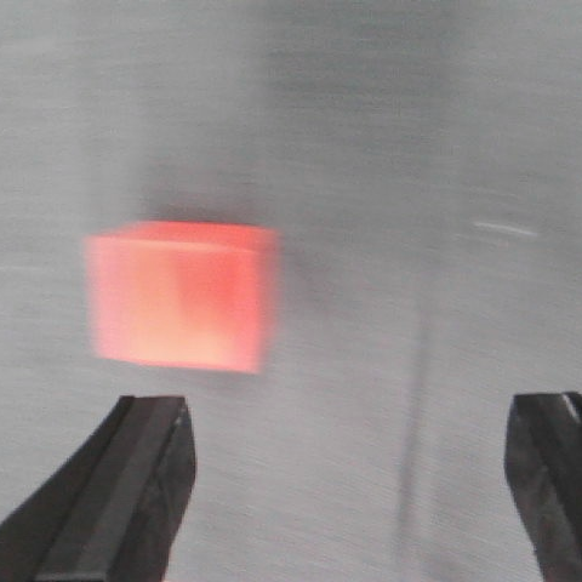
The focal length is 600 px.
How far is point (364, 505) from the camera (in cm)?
20.9
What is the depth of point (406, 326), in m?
0.193
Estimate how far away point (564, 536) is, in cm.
8.4
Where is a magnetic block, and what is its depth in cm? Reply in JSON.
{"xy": [180, 290], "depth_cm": 16.0}
